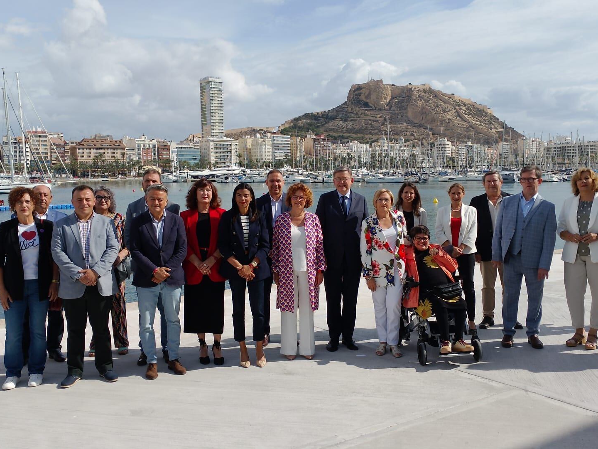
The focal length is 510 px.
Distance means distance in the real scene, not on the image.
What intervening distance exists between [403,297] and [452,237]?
1.12 metres

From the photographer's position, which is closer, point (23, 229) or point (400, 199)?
point (23, 229)

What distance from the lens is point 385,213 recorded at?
204 inches

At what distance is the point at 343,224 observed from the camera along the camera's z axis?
5.51 metres

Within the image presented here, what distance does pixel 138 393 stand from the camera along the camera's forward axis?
437 cm

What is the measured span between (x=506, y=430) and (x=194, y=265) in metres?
3.07

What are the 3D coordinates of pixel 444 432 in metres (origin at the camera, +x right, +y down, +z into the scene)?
(1.01, 1.45, 3.55)

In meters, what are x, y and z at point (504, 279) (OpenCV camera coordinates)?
(2.28, 0.60, 5.65)

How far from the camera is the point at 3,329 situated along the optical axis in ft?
21.0

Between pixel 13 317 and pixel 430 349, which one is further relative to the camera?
pixel 430 349

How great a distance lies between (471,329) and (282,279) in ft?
7.50

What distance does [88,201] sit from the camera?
183 inches

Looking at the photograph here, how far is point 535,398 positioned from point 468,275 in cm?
198

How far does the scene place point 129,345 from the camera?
18.8ft

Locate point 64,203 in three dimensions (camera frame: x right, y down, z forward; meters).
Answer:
(-22.86, -2.00, 49.67)

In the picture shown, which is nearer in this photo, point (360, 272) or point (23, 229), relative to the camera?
point (23, 229)

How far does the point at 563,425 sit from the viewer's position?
11.8 feet

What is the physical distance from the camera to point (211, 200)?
518 centimetres

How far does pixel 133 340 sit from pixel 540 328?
4769 mm

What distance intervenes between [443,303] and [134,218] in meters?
3.11

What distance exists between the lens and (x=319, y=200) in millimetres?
5700
